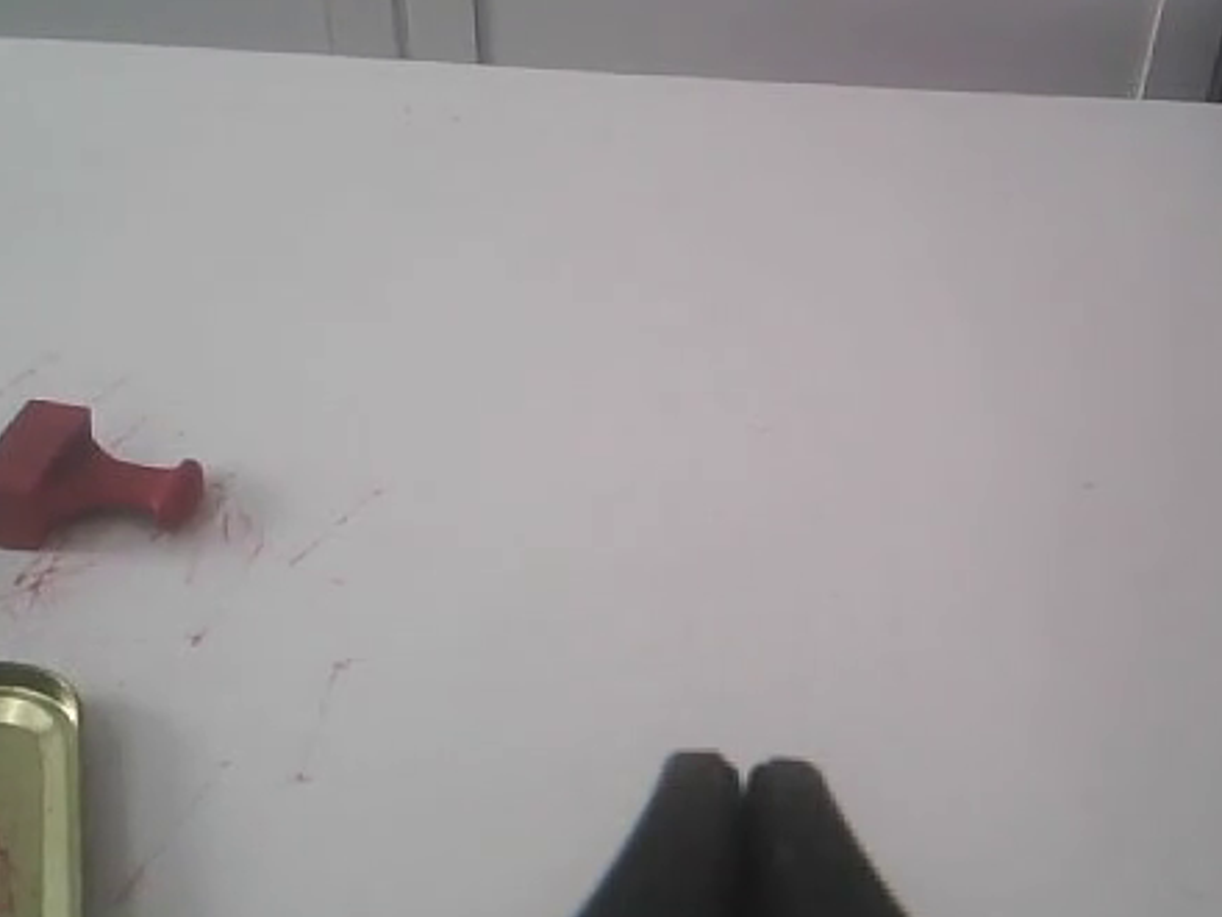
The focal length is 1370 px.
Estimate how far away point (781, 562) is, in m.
0.41
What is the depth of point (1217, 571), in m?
0.41
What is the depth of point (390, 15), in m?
0.79
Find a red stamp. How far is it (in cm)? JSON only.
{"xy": [70, 482], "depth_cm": 40.5}
